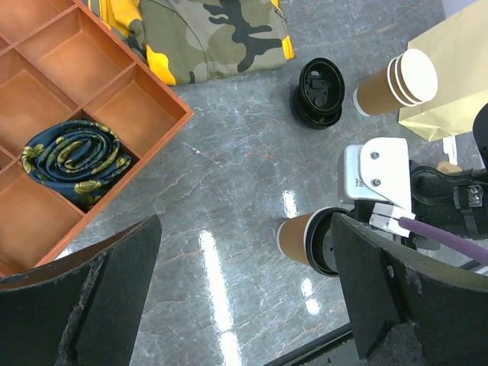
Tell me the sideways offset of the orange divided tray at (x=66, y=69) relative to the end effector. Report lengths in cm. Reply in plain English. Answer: Estimate: 21.8 centimetres to the left.
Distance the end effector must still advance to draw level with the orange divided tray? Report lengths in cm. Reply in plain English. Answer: The orange divided tray: 25.6 centimetres.
